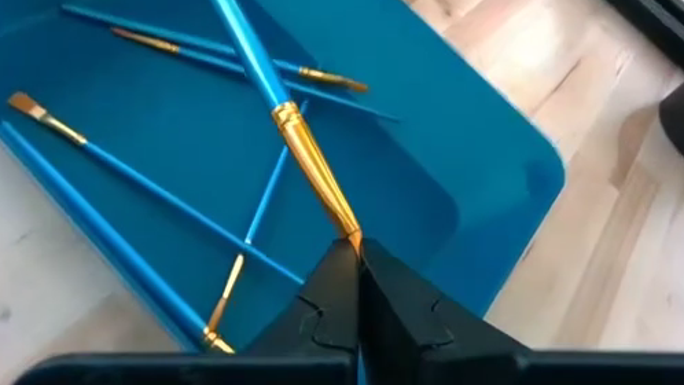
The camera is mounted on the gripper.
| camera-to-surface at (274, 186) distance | 22.7 cm |
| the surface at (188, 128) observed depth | 22.3 cm |
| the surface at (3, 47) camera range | 20.1 cm |
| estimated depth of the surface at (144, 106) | 21.8 cm |
